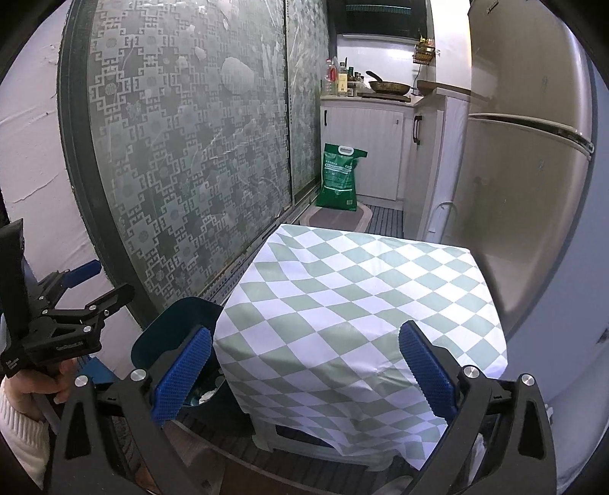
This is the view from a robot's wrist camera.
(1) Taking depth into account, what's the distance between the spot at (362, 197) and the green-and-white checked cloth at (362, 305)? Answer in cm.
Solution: 143.6
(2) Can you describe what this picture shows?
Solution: A narrow kitchen area is seen past black gripper jaws with blue pads, with a cloth-covered table in front, a fridge on the right and a pan on the counter at the back.
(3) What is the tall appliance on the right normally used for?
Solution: Keeping food cold
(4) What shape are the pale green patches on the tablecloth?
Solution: The pale green patches are diamond-shaped.
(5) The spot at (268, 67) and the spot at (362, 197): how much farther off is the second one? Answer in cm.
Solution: 84.6
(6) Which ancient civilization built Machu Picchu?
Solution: The Inca
